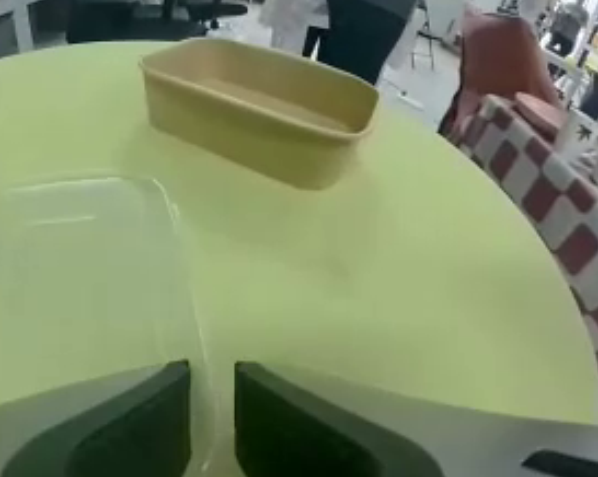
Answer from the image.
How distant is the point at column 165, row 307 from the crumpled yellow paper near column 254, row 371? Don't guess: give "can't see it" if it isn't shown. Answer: can't see it
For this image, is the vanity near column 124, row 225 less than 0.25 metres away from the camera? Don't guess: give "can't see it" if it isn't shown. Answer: can't see it
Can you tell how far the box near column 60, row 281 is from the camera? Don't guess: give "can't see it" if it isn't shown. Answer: 0.130 metres.
